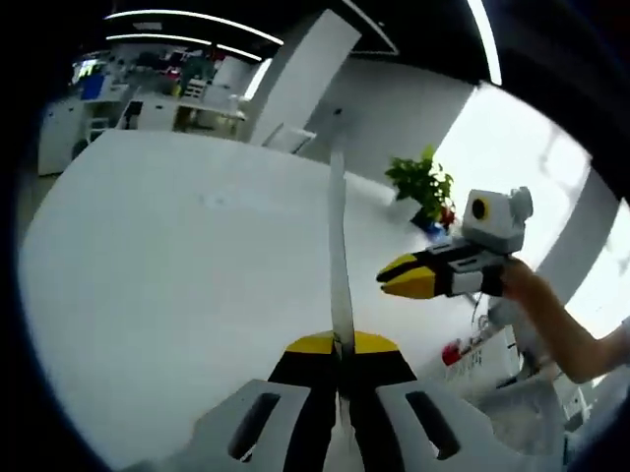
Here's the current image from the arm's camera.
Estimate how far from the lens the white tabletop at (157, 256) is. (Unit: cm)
20.7 cm from the camera.

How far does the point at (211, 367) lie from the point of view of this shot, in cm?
Its depth is about 15.1 cm.

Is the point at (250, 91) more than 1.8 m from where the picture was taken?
Yep.

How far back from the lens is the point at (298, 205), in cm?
It's 54.7 cm away.

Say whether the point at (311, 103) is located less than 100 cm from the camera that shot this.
Nope.

